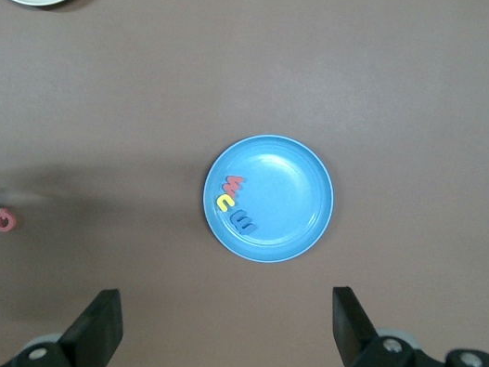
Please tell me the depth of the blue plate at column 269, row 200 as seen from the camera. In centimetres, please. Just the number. 56.4
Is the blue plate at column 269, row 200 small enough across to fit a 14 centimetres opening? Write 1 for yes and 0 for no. 0
